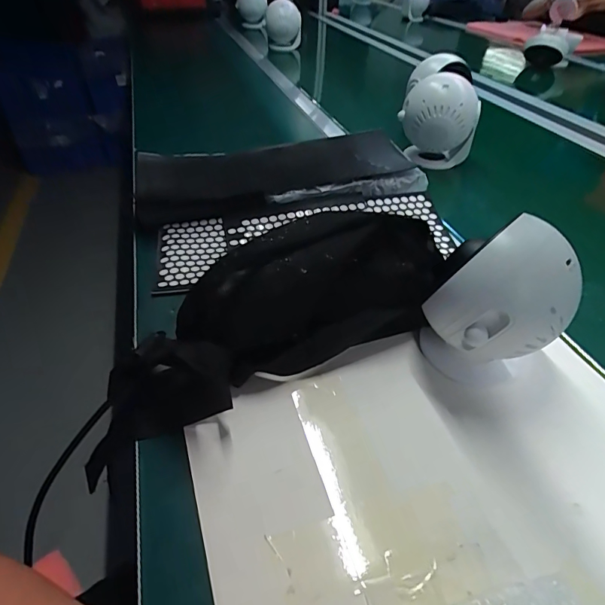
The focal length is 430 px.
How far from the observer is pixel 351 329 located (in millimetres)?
379

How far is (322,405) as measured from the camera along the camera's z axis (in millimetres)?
345

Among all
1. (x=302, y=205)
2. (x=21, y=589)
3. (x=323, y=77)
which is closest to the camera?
(x=21, y=589)

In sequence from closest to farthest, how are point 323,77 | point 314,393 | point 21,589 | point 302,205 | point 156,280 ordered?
point 21,589
point 314,393
point 156,280
point 302,205
point 323,77

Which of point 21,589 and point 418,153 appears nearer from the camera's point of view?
point 21,589

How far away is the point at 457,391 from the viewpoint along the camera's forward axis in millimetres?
356

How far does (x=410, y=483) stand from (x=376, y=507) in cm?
3.1

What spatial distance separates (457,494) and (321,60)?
2003 mm

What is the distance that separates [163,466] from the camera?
310 mm

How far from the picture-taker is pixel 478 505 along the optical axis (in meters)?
0.290

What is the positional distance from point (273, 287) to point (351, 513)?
175 millimetres

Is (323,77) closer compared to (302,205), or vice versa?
(302,205)

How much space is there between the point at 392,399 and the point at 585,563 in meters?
0.156

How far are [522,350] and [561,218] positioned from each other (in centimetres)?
59.1

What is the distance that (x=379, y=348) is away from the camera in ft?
1.294

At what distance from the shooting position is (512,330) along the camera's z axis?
0.302 m

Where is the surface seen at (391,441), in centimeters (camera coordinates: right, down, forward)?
(6.8, 10.6, 32.6)

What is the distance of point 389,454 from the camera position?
317 millimetres

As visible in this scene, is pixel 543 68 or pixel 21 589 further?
pixel 543 68

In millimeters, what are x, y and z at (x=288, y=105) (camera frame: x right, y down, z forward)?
(-36, -504, 1092)

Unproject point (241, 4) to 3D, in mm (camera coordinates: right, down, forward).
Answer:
(-220, -1071, 1532)

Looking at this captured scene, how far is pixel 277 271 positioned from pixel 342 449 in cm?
14.7

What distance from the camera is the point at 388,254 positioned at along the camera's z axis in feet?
1.235
